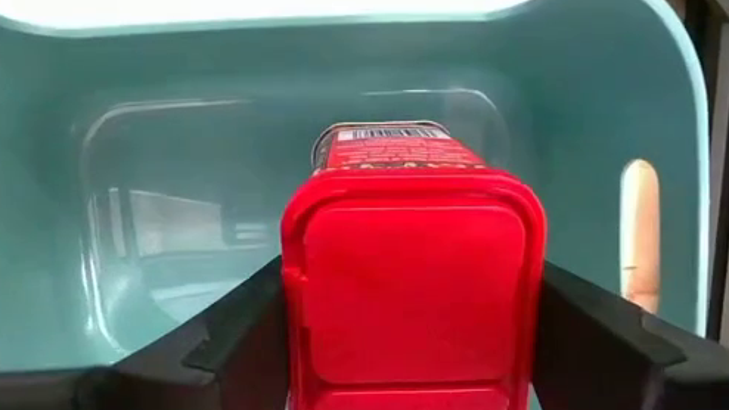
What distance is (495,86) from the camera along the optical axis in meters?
0.18

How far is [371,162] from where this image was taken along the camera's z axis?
0.09 m

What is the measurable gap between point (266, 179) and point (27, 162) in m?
0.08

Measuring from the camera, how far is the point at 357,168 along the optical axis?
0.287 ft

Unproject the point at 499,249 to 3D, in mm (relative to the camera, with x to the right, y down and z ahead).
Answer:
(23, 8, 83)

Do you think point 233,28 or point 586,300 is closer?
point 586,300

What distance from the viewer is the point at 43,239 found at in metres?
0.18

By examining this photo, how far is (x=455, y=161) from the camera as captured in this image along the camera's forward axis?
0.09m

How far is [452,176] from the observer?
81 mm

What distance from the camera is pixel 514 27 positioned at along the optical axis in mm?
143

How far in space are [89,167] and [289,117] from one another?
0.08 m

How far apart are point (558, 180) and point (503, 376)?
0.340ft

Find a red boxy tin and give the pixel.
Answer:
(412,294)

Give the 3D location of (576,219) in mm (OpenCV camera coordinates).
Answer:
(73, 5, 165)

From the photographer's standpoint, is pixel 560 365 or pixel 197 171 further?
pixel 197 171

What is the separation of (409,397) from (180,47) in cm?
12.4

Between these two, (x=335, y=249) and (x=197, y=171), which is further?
(x=197, y=171)

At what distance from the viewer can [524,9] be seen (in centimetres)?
13.2

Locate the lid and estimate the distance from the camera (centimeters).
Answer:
(313, 338), 8.6 centimeters
